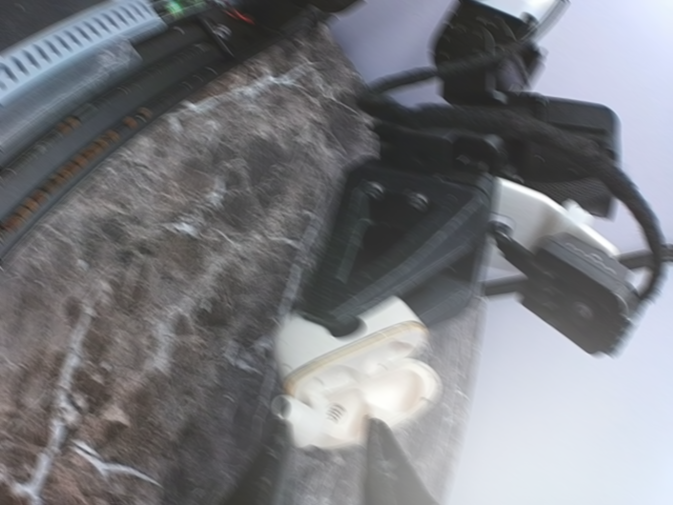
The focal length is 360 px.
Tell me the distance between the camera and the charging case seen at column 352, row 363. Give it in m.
About 0.113 metres
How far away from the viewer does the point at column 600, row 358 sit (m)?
About 0.562 metres
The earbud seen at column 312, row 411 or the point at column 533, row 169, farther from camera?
The point at column 533, row 169
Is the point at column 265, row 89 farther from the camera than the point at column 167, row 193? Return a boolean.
True
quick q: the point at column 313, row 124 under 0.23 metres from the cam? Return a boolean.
False
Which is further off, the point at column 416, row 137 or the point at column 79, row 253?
The point at column 79, row 253
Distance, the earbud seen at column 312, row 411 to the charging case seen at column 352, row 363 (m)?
About 0.020 metres
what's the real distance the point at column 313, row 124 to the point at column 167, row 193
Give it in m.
About 0.228 metres
